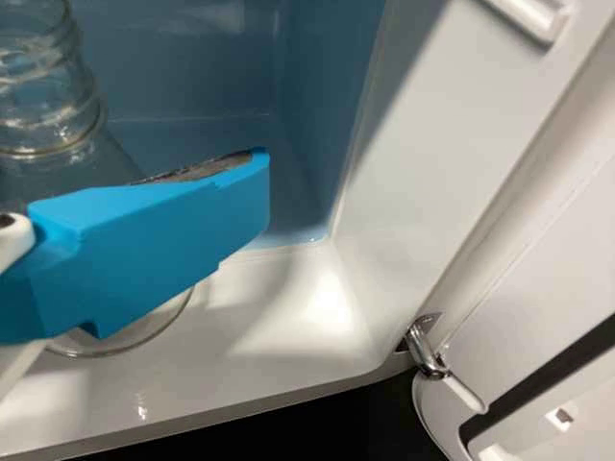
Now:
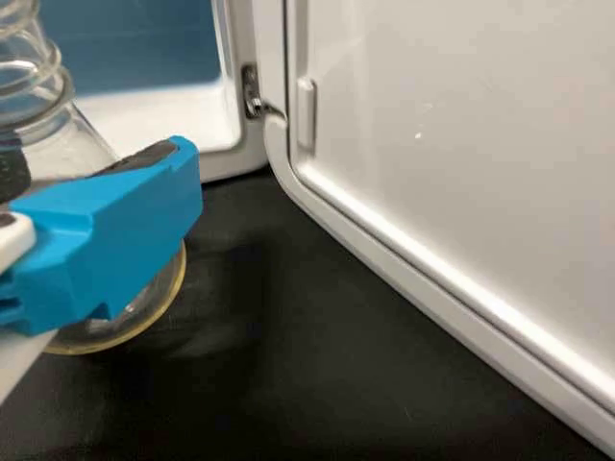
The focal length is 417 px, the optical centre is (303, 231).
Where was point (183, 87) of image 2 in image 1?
[275, 239]
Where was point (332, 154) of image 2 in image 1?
out of view
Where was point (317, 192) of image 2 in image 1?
out of view
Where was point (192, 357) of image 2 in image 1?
out of view
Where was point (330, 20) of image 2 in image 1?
out of view
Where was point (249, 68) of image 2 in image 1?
[427, 317]
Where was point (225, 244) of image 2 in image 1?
out of view
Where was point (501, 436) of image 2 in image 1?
out of view
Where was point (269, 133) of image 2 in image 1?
[436, 391]
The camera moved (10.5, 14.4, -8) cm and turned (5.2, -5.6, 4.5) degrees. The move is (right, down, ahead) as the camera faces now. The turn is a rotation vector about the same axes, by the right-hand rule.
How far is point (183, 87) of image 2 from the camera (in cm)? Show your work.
Same point in image 1: (275, 239)
Lens distortion: small
With the camera's turn undone = (275, 239) rotated by (-5.2, 5.6, -4.5) degrees = (318, 278)
Parallax in y = 278 - 87 = 191 px
Pixels from centre = 278 - 231 = 47 px
Depth = (focal length * move down - pixels from centre * move ahead) / parallax = (417 * 14.4 - 47 * (-8)) / 191 = (6004.8 - (-376)) / 191 = 6380.8 / 191 = 33.4 cm
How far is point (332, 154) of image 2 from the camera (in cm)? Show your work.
Same point in image 1: out of view, so can't triangulate
Estimated depth ~ 21.9 cm
